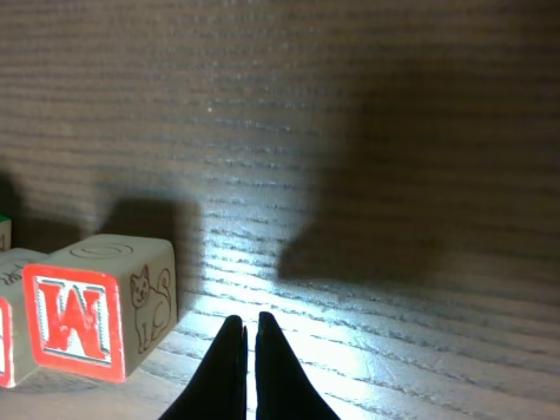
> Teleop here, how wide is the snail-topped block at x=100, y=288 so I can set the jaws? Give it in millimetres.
The snail-topped block at x=100, y=288: about 41 mm.
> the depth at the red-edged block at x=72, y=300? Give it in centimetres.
Somewhere near 9.7 cm.
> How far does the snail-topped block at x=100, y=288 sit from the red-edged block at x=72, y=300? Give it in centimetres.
I'd say 1.0 cm.
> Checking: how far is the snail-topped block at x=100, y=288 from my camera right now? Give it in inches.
Roughly 3.7 in from the viewpoint.
